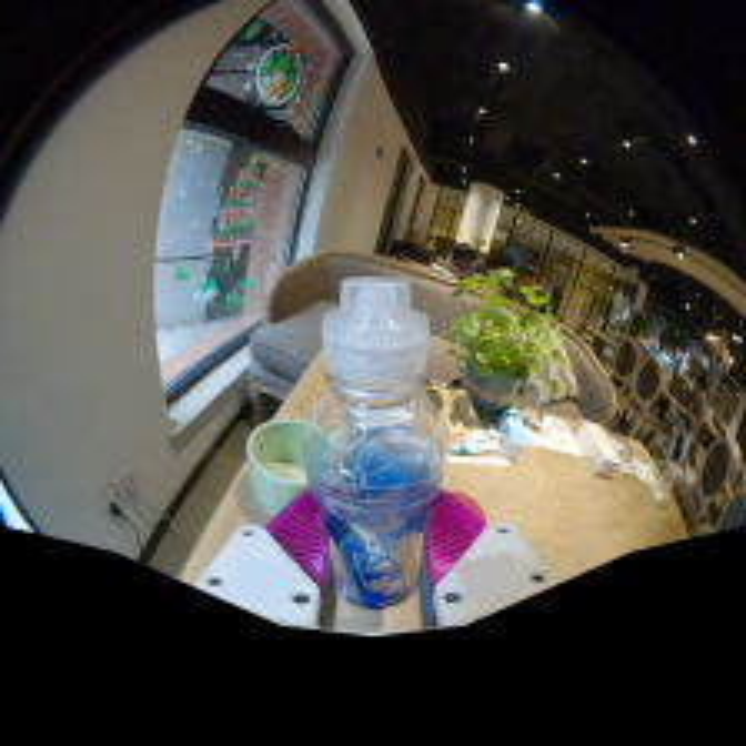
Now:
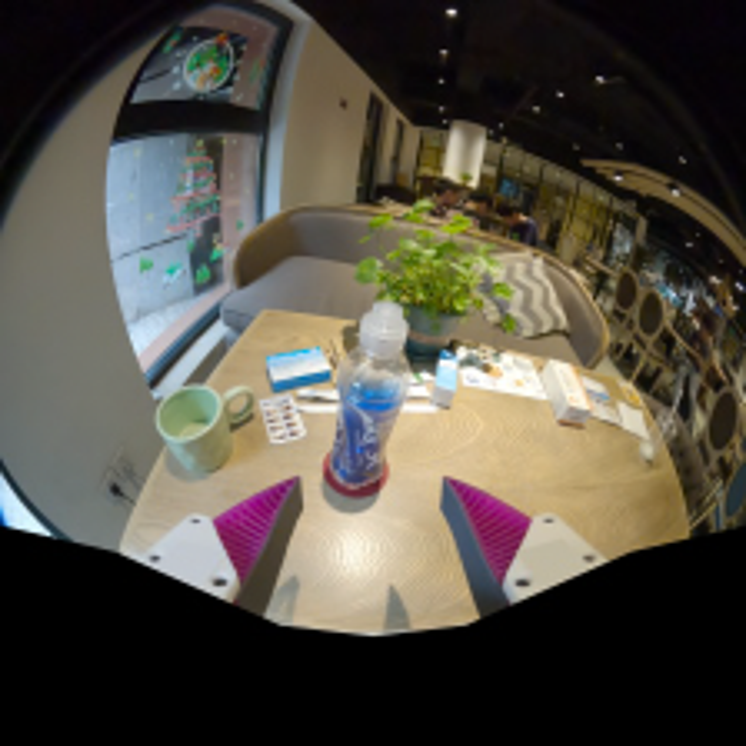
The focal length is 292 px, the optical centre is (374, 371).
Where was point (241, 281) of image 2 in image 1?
[273, 316]
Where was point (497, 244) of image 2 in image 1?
[519, 312]
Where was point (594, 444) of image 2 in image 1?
[621, 492]
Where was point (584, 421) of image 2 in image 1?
[613, 473]
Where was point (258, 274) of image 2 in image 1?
[290, 312]
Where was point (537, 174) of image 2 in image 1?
[545, 241]
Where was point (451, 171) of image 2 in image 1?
[465, 234]
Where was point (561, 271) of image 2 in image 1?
[574, 340]
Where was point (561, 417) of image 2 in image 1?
[597, 470]
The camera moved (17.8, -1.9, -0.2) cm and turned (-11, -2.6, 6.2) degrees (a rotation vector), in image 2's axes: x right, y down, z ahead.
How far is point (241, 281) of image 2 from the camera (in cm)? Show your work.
Match in image 1: (273, 316)
Lens distortion: too large to triangulate
Depth ≈ 117.9 cm
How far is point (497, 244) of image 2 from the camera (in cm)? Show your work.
Match in image 1: (519, 312)
Lens distortion: too large to triangulate
Depth ≈ 137.4 cm
